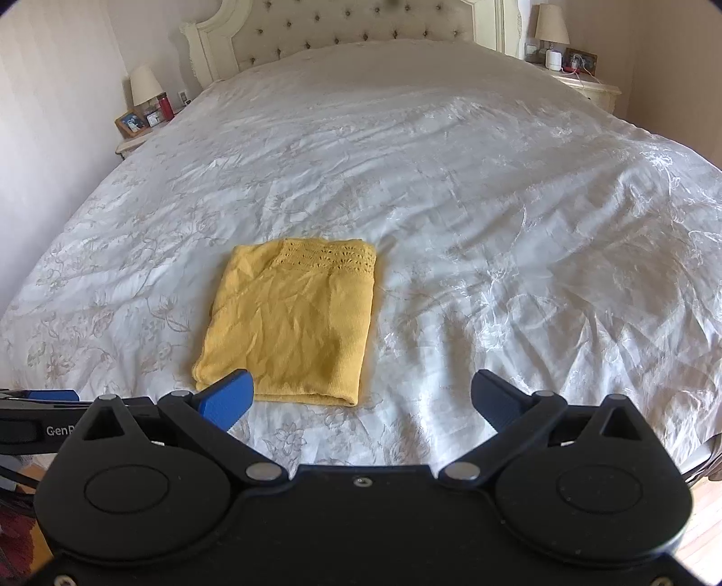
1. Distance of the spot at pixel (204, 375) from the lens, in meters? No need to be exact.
0.33 meters
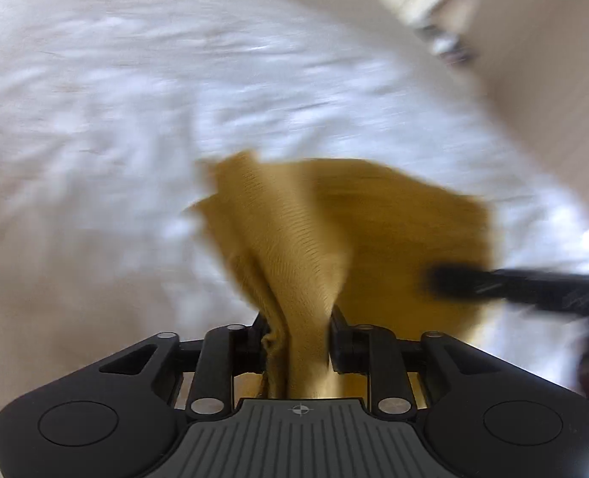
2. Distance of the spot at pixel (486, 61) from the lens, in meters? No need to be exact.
1.57 meters
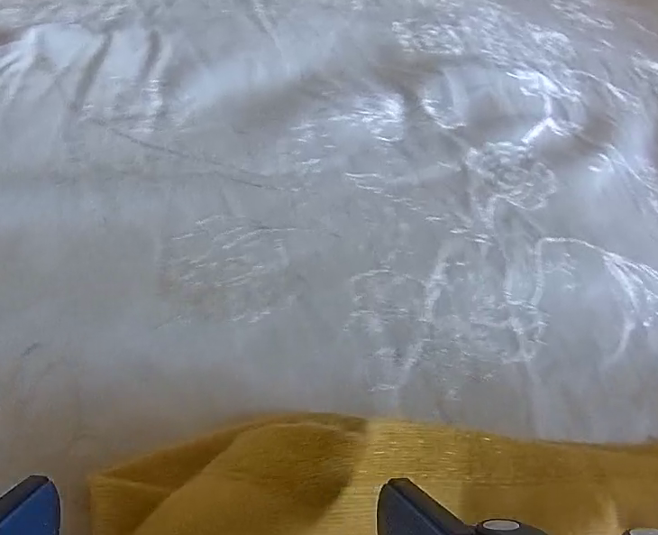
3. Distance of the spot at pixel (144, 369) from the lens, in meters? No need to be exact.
0.19 meters
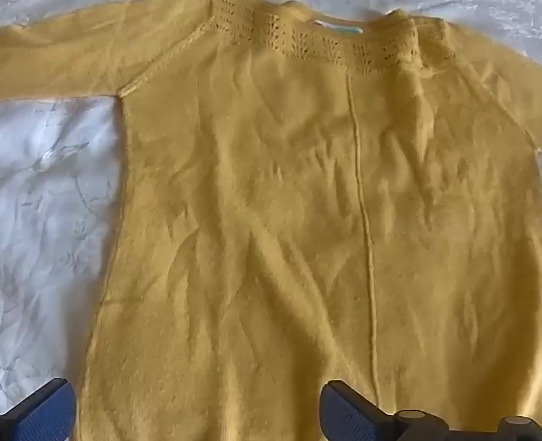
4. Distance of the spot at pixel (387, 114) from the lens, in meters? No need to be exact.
0.43 meters
